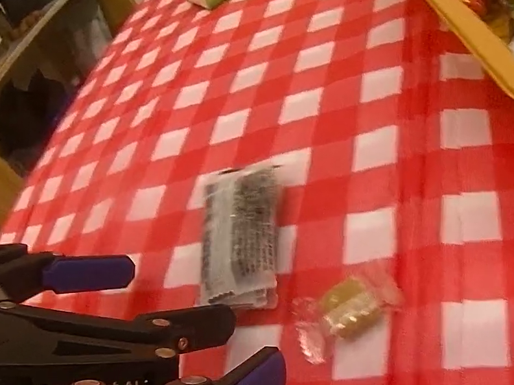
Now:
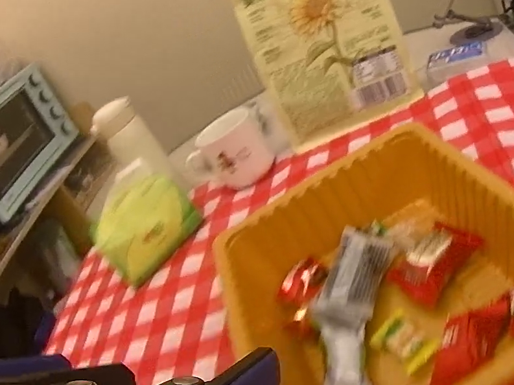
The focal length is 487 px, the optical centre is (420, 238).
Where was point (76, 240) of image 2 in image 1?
[112, 22]
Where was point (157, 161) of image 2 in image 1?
out of view
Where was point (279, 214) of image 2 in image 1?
out of view
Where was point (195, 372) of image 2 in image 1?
[302, 59]
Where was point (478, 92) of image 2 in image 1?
out of view
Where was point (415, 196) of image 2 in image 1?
out of view
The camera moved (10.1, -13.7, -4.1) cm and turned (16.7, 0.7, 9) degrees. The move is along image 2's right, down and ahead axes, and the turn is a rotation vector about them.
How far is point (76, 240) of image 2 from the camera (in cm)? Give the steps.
Match in image 1: (112, 22)
Lens distortion: too large to triangulate
Estimated depth ≈ 113.0 cm
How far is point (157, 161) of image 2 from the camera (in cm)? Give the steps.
Match in image 1: out of view, so can't triangulate
Estimated depth ≈ 63.3 cm
